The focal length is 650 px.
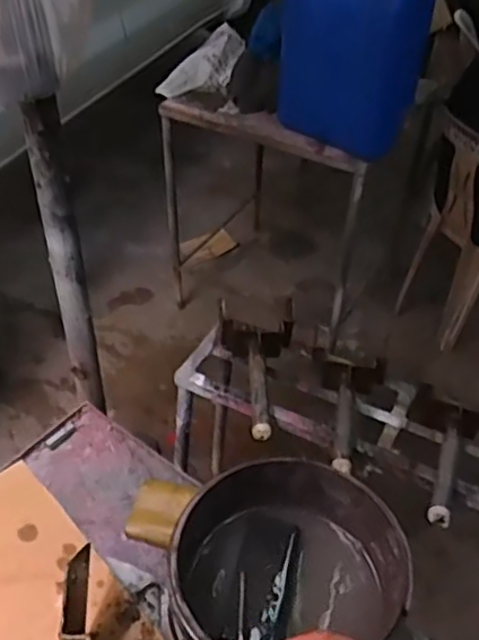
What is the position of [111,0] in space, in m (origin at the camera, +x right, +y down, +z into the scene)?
(-0.436, -1.085, 2.278)

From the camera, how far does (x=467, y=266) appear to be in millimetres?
2090

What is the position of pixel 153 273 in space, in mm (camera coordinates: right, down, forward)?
(-334, -180, 2544)

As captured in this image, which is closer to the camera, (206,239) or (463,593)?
(463,593)

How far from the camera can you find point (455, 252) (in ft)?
6.962

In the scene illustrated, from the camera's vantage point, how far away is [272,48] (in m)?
1.753

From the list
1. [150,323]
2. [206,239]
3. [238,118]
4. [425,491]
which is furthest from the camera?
[206,239]

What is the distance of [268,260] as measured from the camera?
2.436 metres

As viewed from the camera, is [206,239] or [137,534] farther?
[206,239]

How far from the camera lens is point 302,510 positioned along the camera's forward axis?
71.3 cm

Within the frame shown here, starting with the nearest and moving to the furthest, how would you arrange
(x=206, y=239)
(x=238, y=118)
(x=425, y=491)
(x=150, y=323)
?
(x=425, y=491)
(x=238, y=118)
(x=150, y=323)
(x=206, y=239)

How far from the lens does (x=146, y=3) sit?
2302mm

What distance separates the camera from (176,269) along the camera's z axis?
2.181m

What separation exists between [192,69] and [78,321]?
0.919 metres

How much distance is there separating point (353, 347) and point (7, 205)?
4.136 feet

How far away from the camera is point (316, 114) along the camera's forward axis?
1646 mm

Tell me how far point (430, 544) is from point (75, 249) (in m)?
1.110

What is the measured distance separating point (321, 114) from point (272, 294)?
0.862 meters

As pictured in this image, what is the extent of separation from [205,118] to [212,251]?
36.42 inches

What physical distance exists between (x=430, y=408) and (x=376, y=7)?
0.824 m

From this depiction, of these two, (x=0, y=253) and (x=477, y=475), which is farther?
(x=0, y=253)

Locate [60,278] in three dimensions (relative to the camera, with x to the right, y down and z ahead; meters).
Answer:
(-0.351, -0.080, 1.291)

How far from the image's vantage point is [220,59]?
1.909 m
